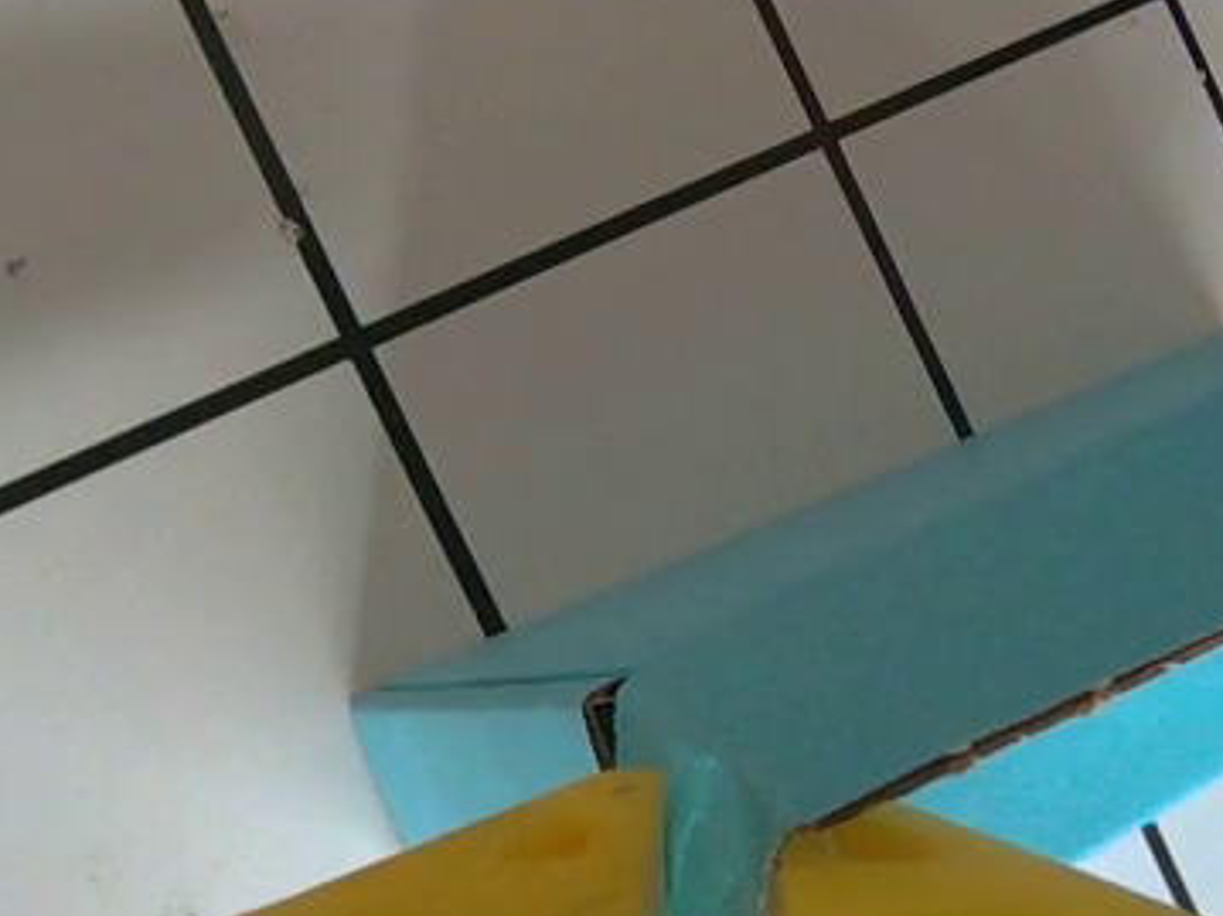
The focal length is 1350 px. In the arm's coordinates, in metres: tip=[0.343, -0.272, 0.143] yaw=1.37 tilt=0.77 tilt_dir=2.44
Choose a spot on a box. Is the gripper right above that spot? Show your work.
Box: pixel (1139, 577)
Going straight down, the gripper lands at: (475, 753)
Gap right in the picture ≈ 0.032 m
Gap up in the picture ≈ 0.018 m
Picture right, in the arm's axes = (cos(yaw), sin(yaw)) = (cos(1.37), sin(1.37)) = (0.199, 0.980)
Picture up, in the arm's axes = (-sin(yaw), cos(yaw)) = (-0.980, 0.199)
Move = gap right × picture right + gap up × picture up = 0.032 × (0.199, 0.980) + 0.018 × (-0.980, 0.199) = (-0.011, 0.035) m
New position = tip + move = (0.343, -0.272) + (-0.011, 0.035) = (0.332, -0.237) m
Length of the move = √((-0.011)² + 0.035²) = 0.037 m
Lined up (within 0.02 m)? 0.037 ≥ 0.02, so no
